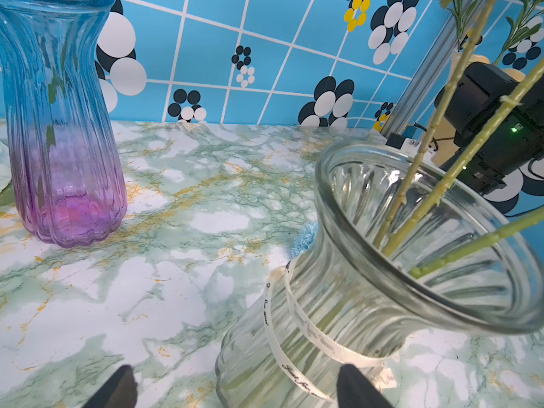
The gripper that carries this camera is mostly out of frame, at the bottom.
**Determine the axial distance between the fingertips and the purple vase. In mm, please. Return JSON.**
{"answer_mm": 145}

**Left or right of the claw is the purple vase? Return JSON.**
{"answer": "left"}

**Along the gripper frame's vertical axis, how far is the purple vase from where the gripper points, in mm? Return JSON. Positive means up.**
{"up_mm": 112}

